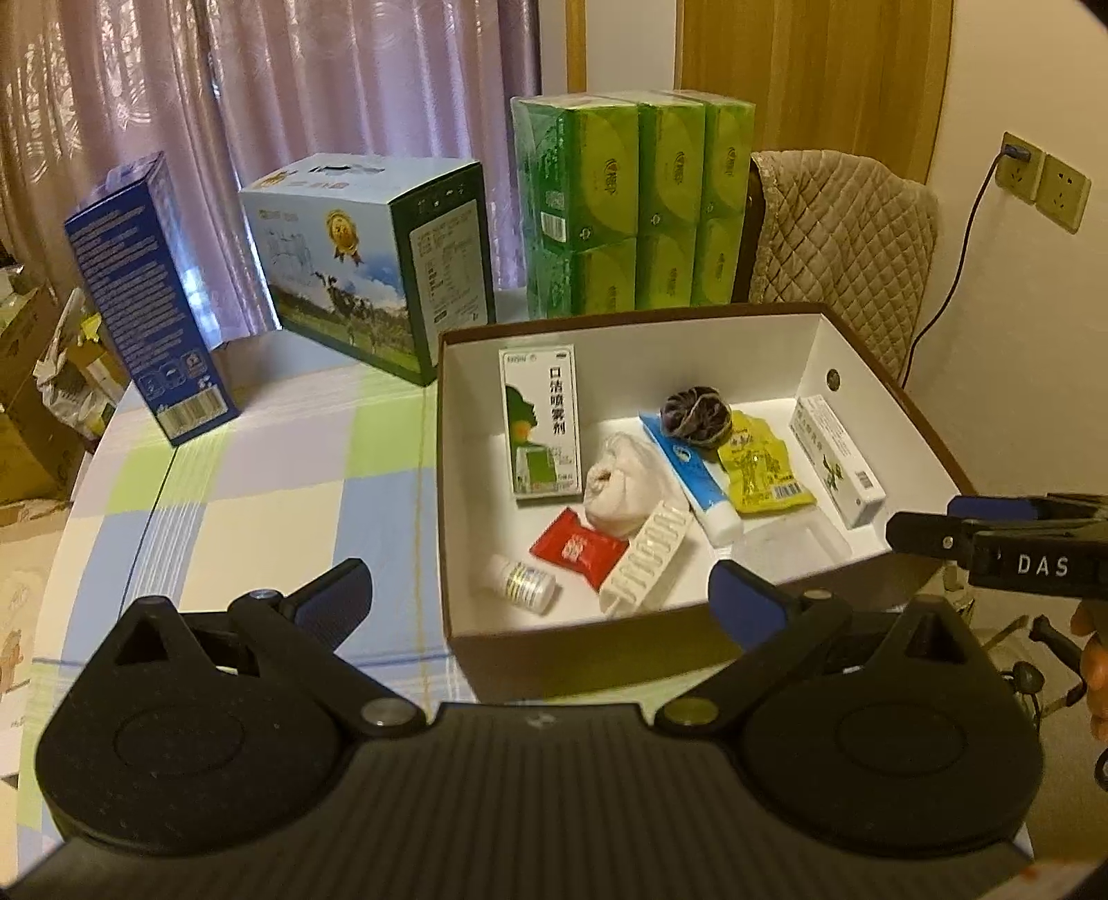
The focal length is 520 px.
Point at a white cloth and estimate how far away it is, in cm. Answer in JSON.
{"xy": [624, 485], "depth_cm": 35.9}
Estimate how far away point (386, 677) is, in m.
0.314
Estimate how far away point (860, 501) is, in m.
0.358
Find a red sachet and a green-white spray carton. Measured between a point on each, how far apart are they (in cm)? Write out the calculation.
Red sachet: pixel (579, 547), depth ≈ 35.6 cm
Green-white spray carton: pixel (541, 423), depth ≈ 38.4 cm
Difference across the image ≈ 9.2 cm
Depth difference = 38.4 - 35.6 = 2.8 cm
Distance = √(difference across the image² + depth difference²) = √(9.2² + 2.8²) = 9.6 cm
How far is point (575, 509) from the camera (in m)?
0.408
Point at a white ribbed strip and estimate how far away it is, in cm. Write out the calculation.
Pixel: (648, 558)
Edge pixels: (626, 549), (665, 573)
Apparent span = √((665 - 626)² + (573 - 549)²) = 46 px
Physical span ≈ 3.0 cm
Distance = focal length × physical span / apparent span = 520 × 3.0 / 46 = 33.9 cm
